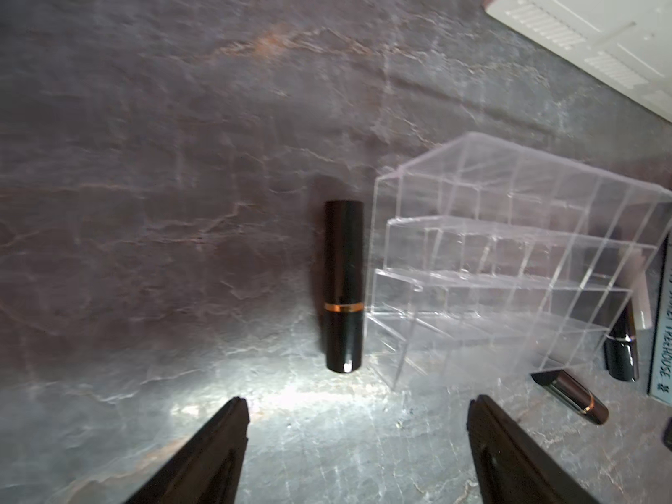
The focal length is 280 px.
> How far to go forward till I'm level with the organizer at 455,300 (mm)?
87
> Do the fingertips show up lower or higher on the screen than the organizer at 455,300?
lower
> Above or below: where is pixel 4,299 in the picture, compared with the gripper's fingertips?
above
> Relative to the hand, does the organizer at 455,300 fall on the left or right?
right
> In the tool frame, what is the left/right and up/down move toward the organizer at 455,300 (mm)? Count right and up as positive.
[62, -21]
